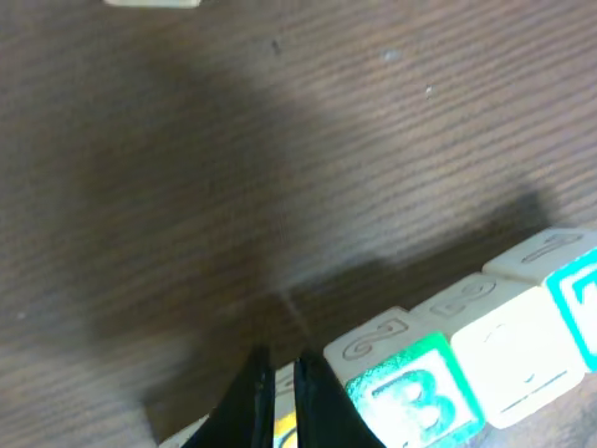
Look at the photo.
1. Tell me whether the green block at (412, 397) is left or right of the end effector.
Right
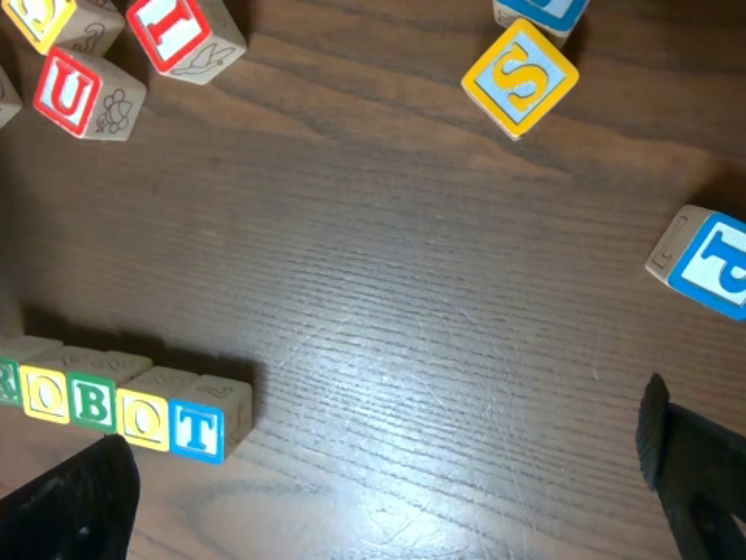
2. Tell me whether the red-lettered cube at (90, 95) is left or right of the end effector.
Left
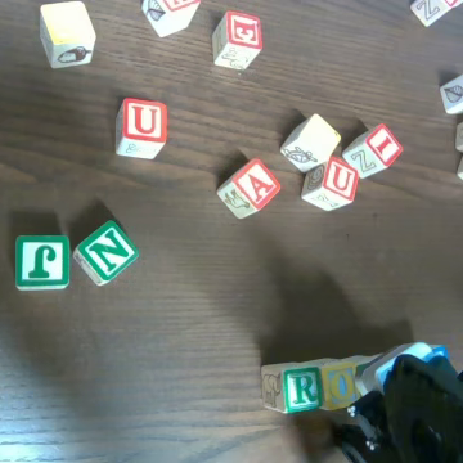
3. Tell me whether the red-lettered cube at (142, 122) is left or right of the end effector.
Left
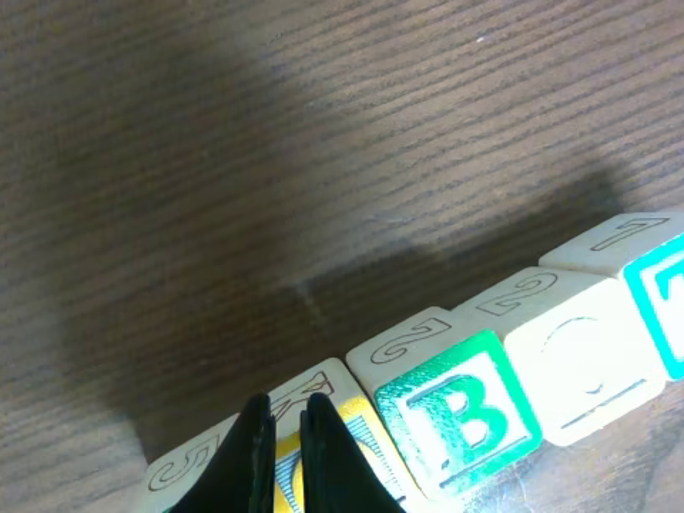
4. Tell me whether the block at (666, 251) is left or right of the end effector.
Right
